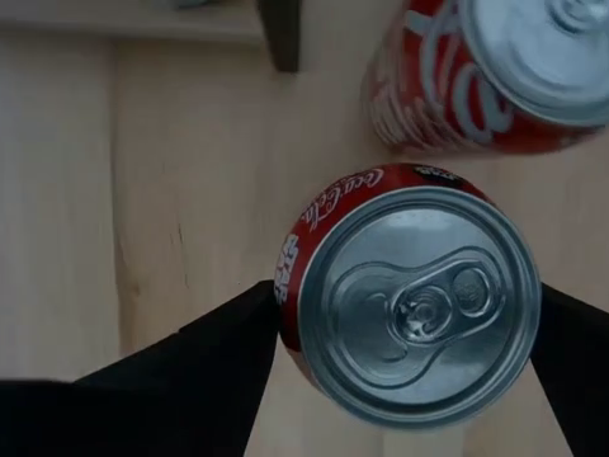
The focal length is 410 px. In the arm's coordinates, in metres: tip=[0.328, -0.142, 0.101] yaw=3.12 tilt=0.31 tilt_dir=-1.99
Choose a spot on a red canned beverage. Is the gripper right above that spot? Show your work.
Red canned beverage: at (407, 292)
Where the gripper would land: (402, 304)
Error right in the picture ≈ -0.003 m
Error up in the picture ≈ 0.007 m
Picture right, in the arm's axes = (cos(yaw), sin(yaw)) = (cos(3.12), sin(3.12)) = (-1.000, 0.022)
Picture up, in the arm's axes = (-sin(yaw), cos(yaw)) = (-0.022, -1.000)
Move = error right × picture right + error up × picture up = -0.003 × (-1.000, 0.022) + 0.007 × (-0.022, -1.000) = (0.003, -0.007) m
Goal = tip + move = (0.328, -0.142) + (0.003, -0.007) = (0.331, -0.149) m
Distance to move = √(0.003² + (-0.007)²) = 0.008 m
Lined up (within 0.02 m)? 0.008 < 0.02, so yes
